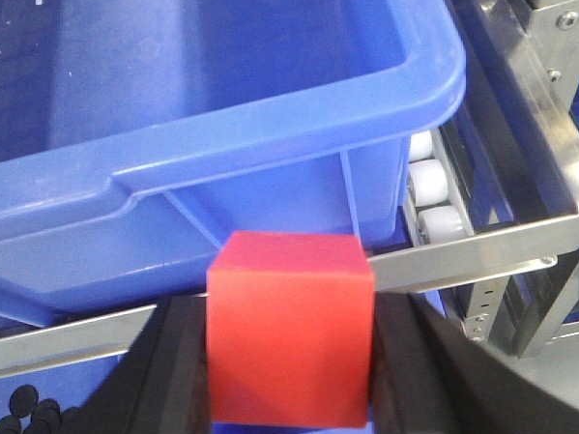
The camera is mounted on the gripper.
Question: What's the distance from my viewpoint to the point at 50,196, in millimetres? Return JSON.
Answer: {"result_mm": 153}

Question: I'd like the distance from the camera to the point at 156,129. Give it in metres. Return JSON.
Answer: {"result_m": 0.155}

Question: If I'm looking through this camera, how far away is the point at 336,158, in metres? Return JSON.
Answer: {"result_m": 0.186}

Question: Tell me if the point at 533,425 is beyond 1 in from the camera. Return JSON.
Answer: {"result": true}

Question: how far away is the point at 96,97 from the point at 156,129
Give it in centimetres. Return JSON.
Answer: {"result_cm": 28.0}

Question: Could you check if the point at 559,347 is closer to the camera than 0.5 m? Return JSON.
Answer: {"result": false}

